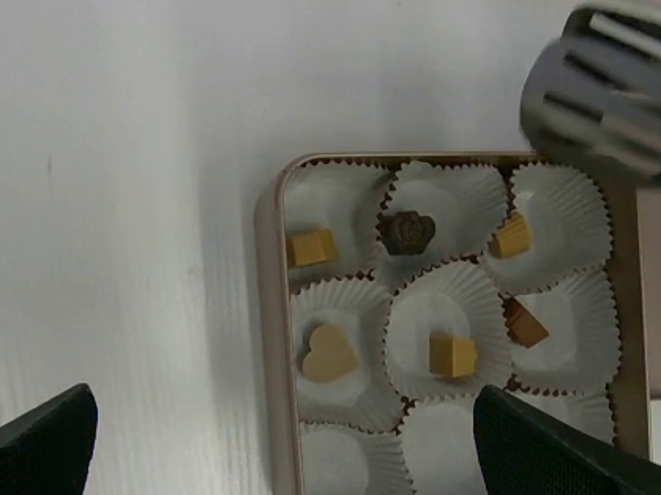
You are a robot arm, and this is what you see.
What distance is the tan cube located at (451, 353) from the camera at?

31.7 cm.

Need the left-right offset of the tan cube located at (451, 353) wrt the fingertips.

Right: 8.3 cm.

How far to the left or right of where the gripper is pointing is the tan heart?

Right: 2.1 cm.

